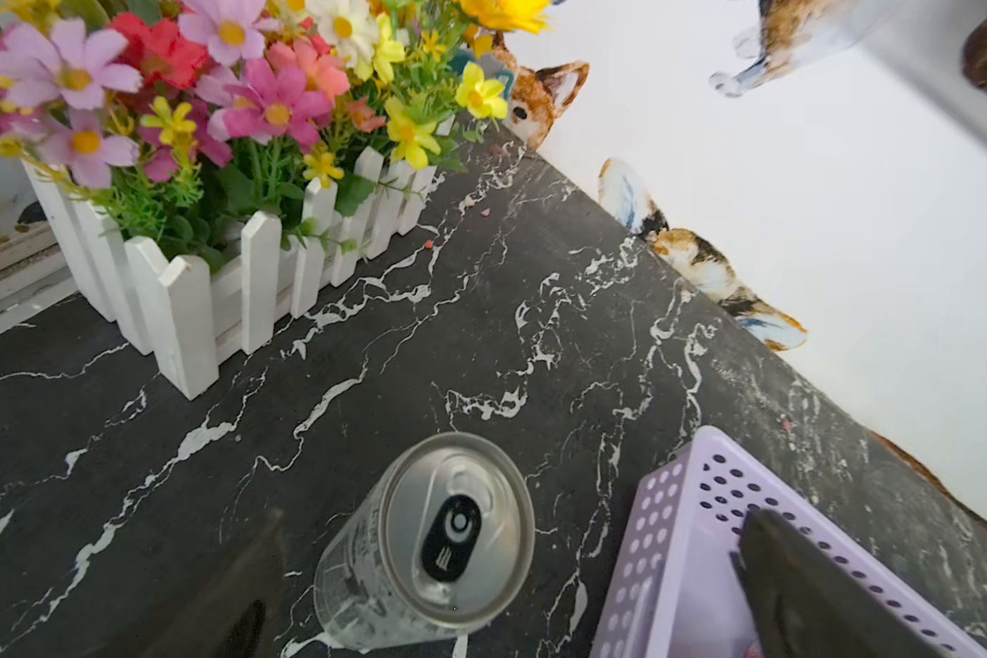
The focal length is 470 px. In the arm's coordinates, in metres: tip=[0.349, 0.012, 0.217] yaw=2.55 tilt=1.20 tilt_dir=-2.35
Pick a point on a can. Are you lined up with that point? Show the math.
Can: pixel (424, 566)
Spot straight below the gripper: (424, 582)
Gap right in the picture ~ -0.001 m
Gap up in the picture ~ 0.003 m
Picture right, in the arm's axes = (cos(yaw), sin(yaw)) = (cos(2.55), sin(2.55)) = (-0.830, 0.558)
Picture up, in the arm's axes = (-sin(yaw), cos(yaw)) = (-0.558, -0.830)
Move = gap right * picture right + gap up * picture up = -0.001 * (-0.830, 0.558) + 0.003 * (-0.558, -0.830) = (-0.001, -0.003) m
Target = tip + move = (0.349, 0.012) + (-0.001, -0.003) = (0.348, 0.009) m
Distance to move = sqrt((-0.001)**2 + (-0.003)**2) = 0.003 m
Lined up (within 0.02 m)? 0.003 < 0.02, so yes
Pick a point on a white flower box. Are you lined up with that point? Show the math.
White flower box: pixel (190, 314)
Spot straight below the gripper: (424, 582)
Gap right in the picture ~ -0.103 m
Gap up in the picture ~ 0.097 m
Picture right, in the arm's axes = (cos(yaw), sin(yaw)) = (cos(2.55), sin(2.55)) = (-0.830, 0.558)
Picture up, in the arm's axes = (-sin(yaw), cos(yaw)) = (-0.558, -0.830)
Move = gap right * picture right + gap up * picture up = -0.103 * (-0.830, 0.558) + 0.097 * (-0.558, -0.830) = (0.031, -0.138) m
Target = tip + move = (0.349, 0.012) + (0.031, -0.138) = (0.380, -0.126) m
Distance to move = sqrt(0.031**2 + (-0.138)**2) = 0.141 m
Lined up (within 0.02 m)? 0.141 >= 0.02, so no
